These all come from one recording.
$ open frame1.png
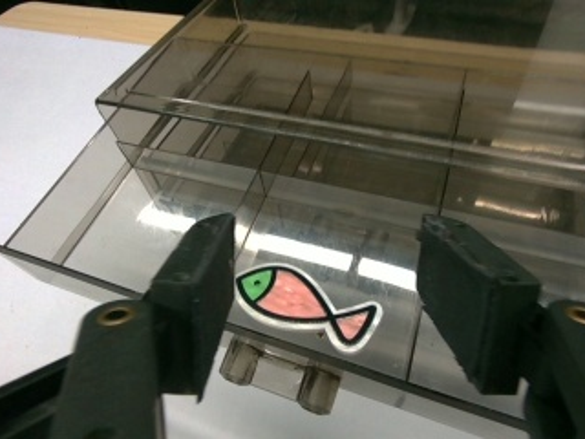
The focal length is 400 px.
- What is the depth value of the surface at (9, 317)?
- roughly 233mm
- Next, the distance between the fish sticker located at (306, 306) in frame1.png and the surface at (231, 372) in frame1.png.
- roughly 33mm
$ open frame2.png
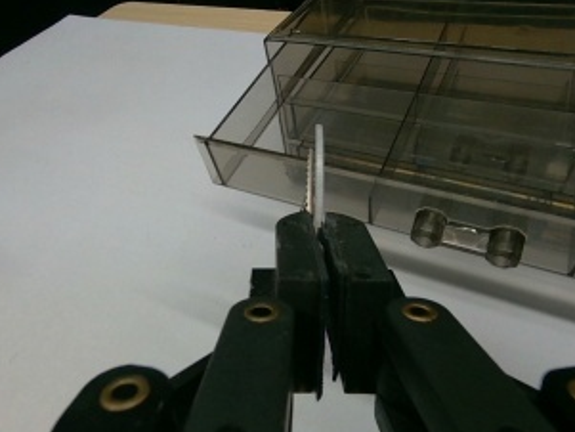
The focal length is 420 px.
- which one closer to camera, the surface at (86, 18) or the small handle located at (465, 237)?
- the small handle located at (465, 237)
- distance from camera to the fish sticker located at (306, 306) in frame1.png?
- roughly 137mm
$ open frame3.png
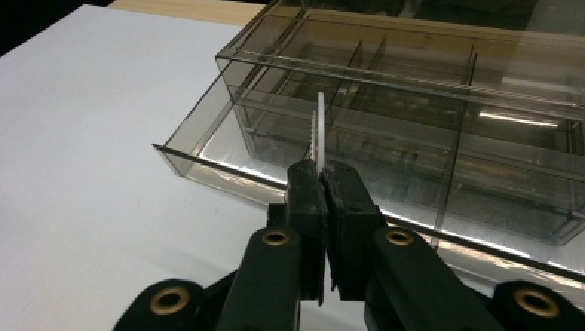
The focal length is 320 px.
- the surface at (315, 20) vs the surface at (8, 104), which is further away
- the surface at (8, 104)
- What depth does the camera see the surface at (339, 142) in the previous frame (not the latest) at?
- roughly 234mm
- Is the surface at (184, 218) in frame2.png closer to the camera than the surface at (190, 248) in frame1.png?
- no
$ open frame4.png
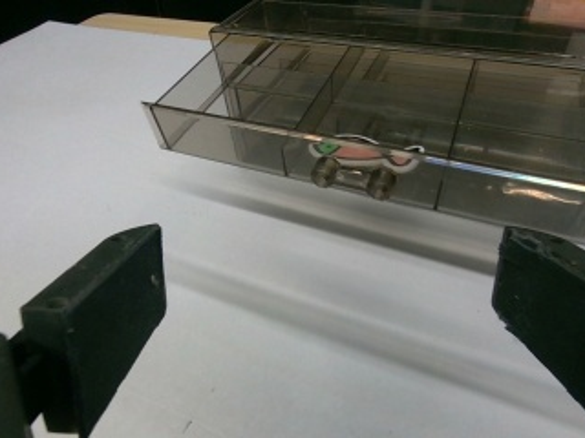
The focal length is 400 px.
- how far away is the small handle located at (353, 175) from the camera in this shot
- roughly 171mm
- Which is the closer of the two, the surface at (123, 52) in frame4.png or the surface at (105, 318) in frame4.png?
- the surface at (105, 318) in frame4.png
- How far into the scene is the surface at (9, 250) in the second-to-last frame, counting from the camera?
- roughly 260mm
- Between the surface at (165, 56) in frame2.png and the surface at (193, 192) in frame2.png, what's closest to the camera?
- the surface at (193, 192) in frame2.png
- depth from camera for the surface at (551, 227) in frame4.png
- roughly 155mm
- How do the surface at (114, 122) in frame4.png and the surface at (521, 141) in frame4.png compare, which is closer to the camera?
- the surface at (521, 141) in frame4.png
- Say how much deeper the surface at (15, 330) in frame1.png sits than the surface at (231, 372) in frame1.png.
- roughly 110mm
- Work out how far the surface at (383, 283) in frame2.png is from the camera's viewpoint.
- roughly 76mm
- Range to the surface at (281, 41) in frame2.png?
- roughly 211mm
